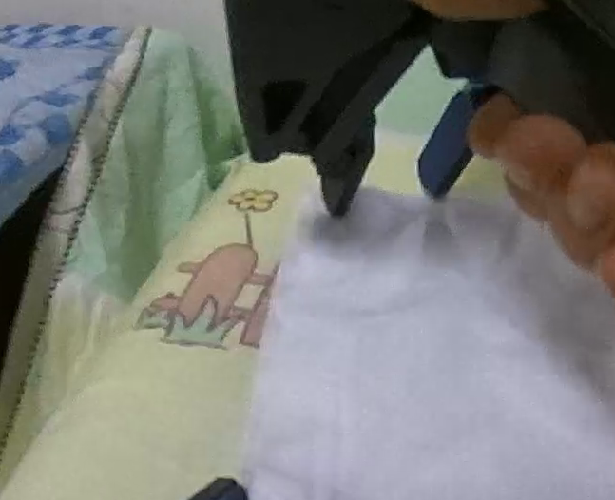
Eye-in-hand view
The spot at pixel column 383, row 362 from the yellow-green sheet at column 119, row 413, distance? Answer in a sentence. In the real scene, the spot at pixel column 383, row 362 and the yellow-green sheet at column 119, row 413 are separated by 0.076 m, point to point.
The yellow-green sheet at column 119, row 413: less than 0.35 m from camera? Return a boolean. True
I'd like to know the distance between the spot at pixel column 293, row 347 and the spot at pixel column 140, row 386. Answer in a sentence. The distance from the spot at pixel column 293, row 347 to the spot at pixel column 140, row 386 is 0.046 m.
Depth-wise, which is further back, the spot at pixel column 28, row 300 or the spot at pixel column 140, row 386? Answer in a sentence. Of the spot at pixel column 28, row 300 and the spot at pixel column 140, row 386, the one sitting further away is the spot at pixel column 28, row 300.
What's the range from the camera to the spot at pixel column 383, row 362? Answer in a sentence. The spot at pixel column 383, row 362 appears at a camera distance of 0.197 m.
What is the distance between the camera and the spot at pixel column 293, row 347? Answer in a sentence. The camera is separated from the spot at pixel column 293, row 347 by 0.204 m.
Work out how far the spot at pixel column 362, row 464 is from the camera's viewpoint. Answer in a sentence. Relative to the camera, the spot at pixel column 362, row 464 sits at a depth of 0.170 m.
